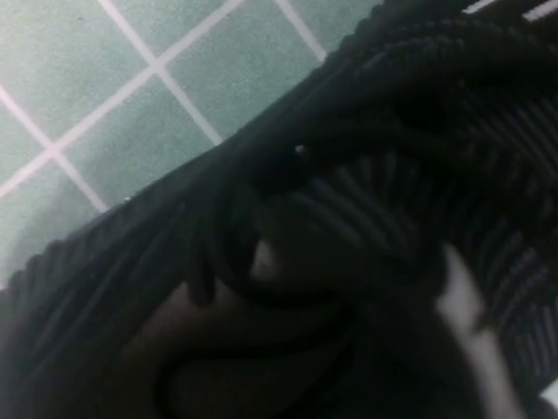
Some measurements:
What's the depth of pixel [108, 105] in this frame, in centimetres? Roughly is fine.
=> Roughly 24 cm from the viewpoint.
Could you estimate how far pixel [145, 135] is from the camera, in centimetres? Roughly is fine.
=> Close to 24 cm.
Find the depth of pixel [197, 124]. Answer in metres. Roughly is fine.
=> Approximately 0.24 m.
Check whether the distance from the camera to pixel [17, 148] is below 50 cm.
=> Yes
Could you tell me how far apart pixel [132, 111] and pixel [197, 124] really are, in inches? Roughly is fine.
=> About 1 in.
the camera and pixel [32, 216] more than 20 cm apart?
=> Yes
